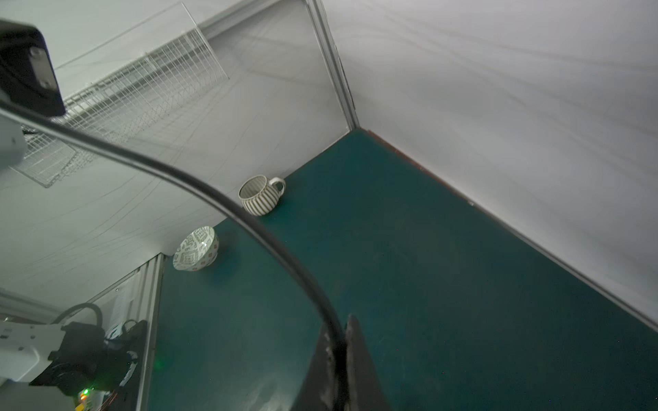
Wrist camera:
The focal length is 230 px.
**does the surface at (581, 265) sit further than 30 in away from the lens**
no

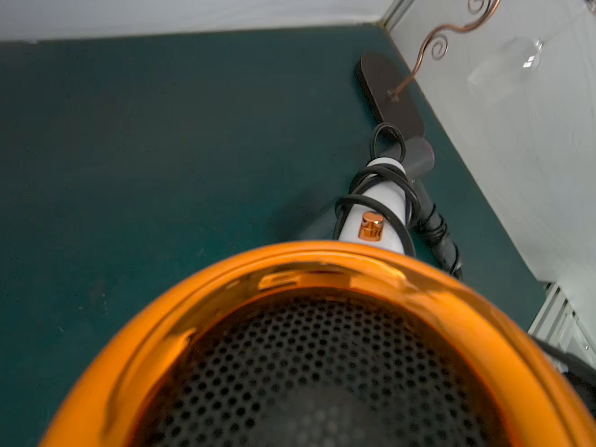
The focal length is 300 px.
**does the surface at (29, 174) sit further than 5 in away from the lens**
yes

